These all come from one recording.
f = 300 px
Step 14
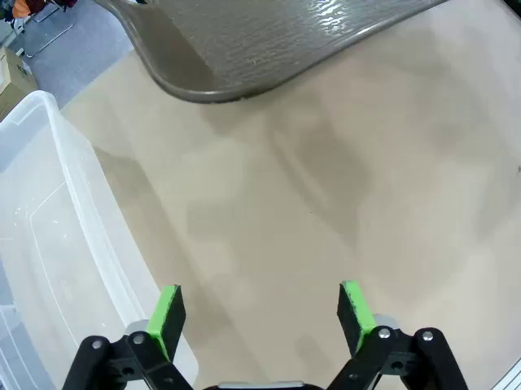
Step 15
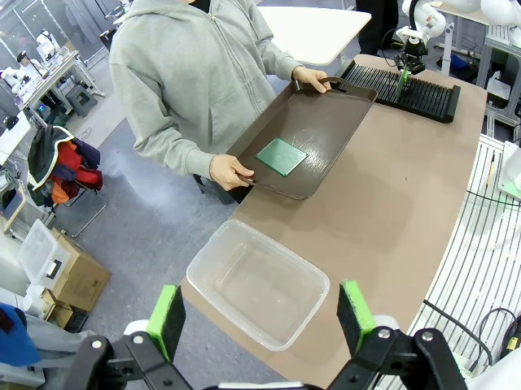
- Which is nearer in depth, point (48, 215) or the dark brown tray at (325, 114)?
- The dark brown tray at (325, 114)
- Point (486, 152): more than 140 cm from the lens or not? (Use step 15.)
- No
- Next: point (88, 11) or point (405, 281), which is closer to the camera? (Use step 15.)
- Point (405, 281)
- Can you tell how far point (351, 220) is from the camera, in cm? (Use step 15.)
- 77.4 cm
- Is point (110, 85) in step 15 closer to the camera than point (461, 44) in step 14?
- No
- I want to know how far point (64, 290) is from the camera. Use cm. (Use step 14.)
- 27.6 cm
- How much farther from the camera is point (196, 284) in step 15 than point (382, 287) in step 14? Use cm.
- 46.9 cm
